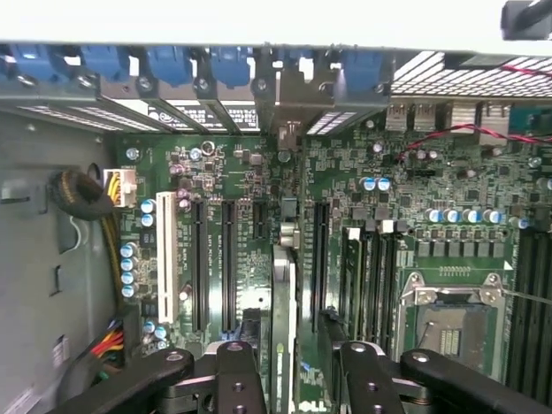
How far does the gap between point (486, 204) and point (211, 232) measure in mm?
187

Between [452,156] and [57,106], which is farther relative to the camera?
[452,156]

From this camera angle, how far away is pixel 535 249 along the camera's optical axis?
0.238 metres

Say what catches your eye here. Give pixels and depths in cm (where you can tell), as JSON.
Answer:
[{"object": "green motherboard", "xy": [346, 188], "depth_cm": 23.4}, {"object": "gpu", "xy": [283, 305]}]

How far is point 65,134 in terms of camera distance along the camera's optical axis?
18.2 centimetres

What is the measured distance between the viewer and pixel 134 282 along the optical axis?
233 millimetres

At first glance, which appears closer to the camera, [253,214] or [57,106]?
[57,106]

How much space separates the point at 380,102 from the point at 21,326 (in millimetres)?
178

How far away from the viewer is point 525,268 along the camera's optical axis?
9.45 inches

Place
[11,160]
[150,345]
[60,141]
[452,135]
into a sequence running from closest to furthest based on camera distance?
[11,160], [60,141], [452,135], [150,345]

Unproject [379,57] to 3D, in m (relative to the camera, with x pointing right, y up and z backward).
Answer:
(0.032, 0.046, -0.107)

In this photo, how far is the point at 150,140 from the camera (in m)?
0.228

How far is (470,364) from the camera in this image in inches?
9.68

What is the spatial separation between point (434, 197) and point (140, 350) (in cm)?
22.6

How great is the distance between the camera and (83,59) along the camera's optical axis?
0.376 feet

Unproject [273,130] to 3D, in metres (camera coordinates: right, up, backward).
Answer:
(-0.001, 0.045, -0.207)

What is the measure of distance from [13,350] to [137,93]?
0.405 ft

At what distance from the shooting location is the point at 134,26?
0.259 feet
